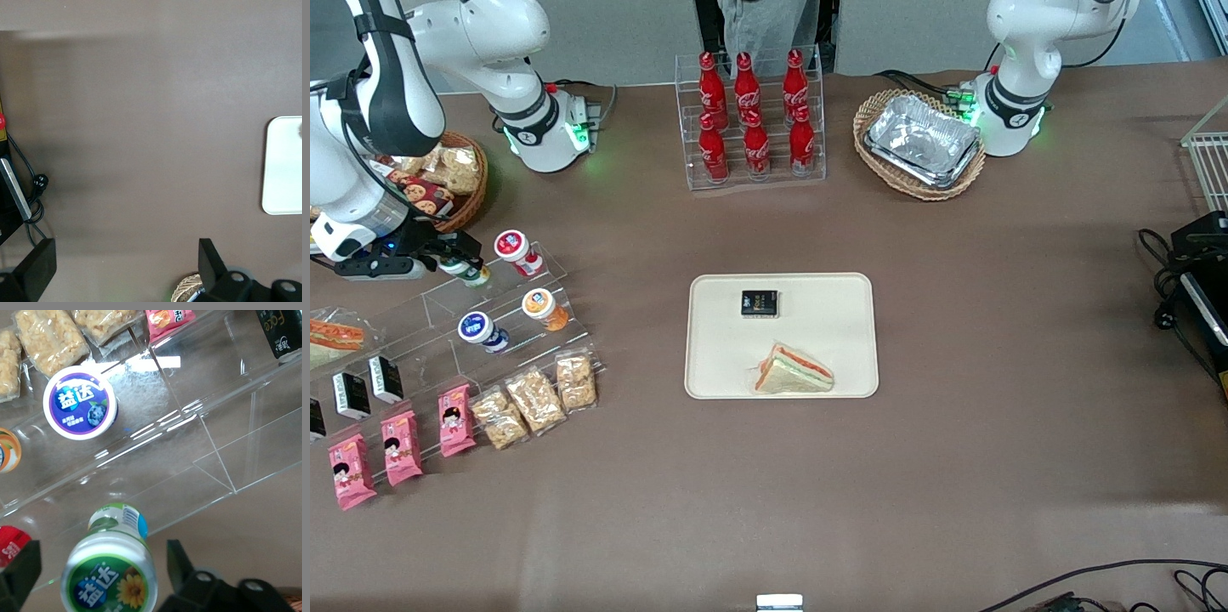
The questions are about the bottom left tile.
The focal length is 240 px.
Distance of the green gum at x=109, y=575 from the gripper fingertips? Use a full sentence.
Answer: The green gum at x=109, y=575 lies roughly 2.7 cm from the fingertips.
